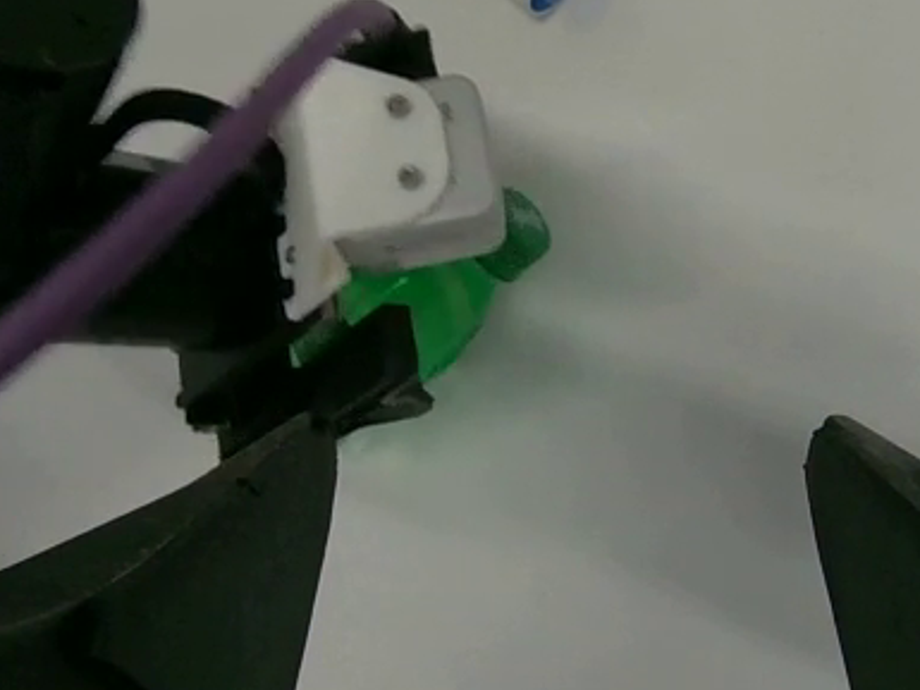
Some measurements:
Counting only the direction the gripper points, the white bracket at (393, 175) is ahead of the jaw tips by 89 mm.
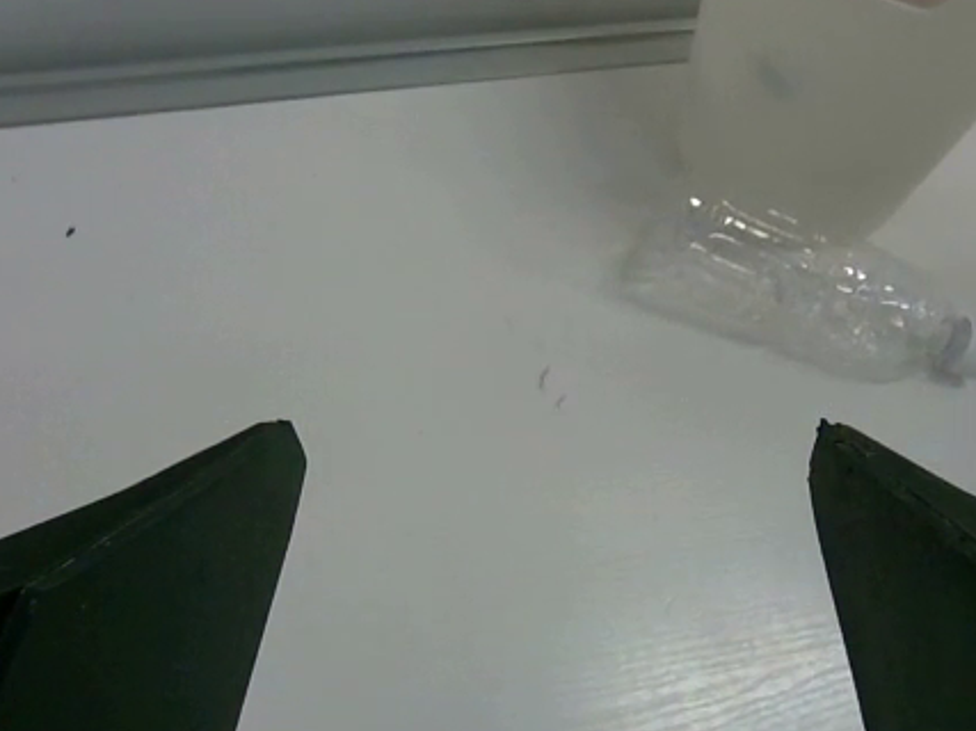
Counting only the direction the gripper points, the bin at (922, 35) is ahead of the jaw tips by 258 mm.
